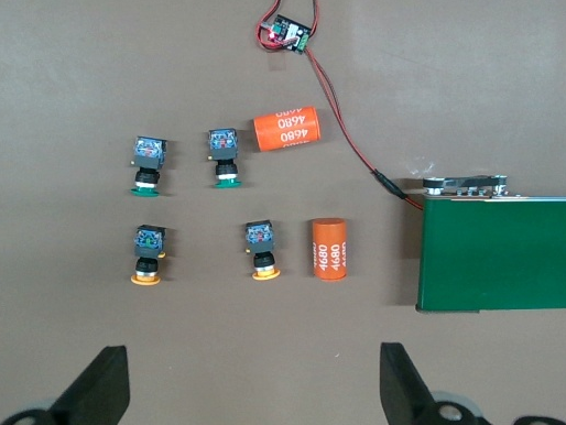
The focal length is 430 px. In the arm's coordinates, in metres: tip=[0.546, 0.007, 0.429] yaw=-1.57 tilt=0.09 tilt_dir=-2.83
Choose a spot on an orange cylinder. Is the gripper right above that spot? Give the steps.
Orange cylinder: at (292, 127)
Going straight down, the gripper lands at: (268, 183)
Gap right in the image ≈ 0.033 m
Gap up in the image ≈ 0.078 m
Image right, in the arm's axes = (cos(yaw), sin(yaw)) = (cos(-1.57), sin(-1.57)) = (0.001, -1.000)
Image up, in the arm's axes = (-sin(yaw), cos(yaw)) = (1.000, 0.001)
Move = gap right × image right + gap up × image up = 0.033 × (0.001, -1.000) + 0.078 × (1.000, 0.001) = (0.078, -0.033) m
Goal = tip + move = (0.546, 0.007) + (0.078, -0.033) = (0.624, -0.026) m
Distance to move = √(0.078² + (-0.033)²) = 0.085 m
Lined up (within 0.02 m)? 0.085 ≥ 0.02, so no
